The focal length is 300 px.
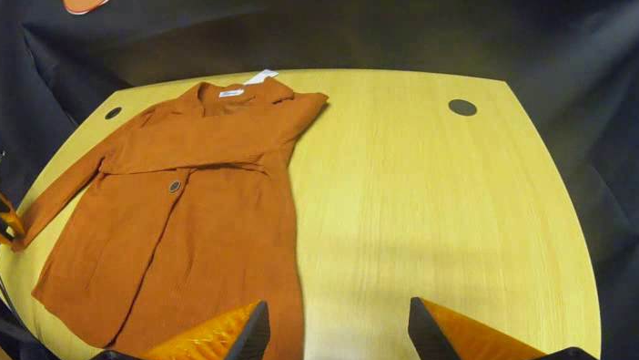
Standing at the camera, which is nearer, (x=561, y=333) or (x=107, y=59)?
(x=561, y=333)

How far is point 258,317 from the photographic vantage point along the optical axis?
0.125 meters

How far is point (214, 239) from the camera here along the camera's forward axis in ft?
1.070

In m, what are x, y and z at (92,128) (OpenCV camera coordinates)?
(-0.635, -0.165, 0.623)

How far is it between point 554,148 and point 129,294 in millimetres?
981

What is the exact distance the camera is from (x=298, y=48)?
584 millimetres

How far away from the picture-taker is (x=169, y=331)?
0.799ft

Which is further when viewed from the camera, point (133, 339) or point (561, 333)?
point (133, 339)

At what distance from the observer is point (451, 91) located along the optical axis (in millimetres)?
538

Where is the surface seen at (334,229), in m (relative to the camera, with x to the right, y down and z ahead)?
(0.017, 0.064, 0.331)

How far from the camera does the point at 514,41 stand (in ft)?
1.478

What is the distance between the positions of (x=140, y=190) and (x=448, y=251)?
0.443 m

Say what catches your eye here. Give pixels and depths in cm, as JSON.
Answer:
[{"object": "wooden table", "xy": [429, 218], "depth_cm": 32.8}, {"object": "black cloth wall", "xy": [390, 7], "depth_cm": 45.6}]

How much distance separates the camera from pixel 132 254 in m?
0.315

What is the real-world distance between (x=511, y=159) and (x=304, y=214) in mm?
332

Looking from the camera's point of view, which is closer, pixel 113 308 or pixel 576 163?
pixel 113 308

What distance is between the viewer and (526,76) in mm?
515
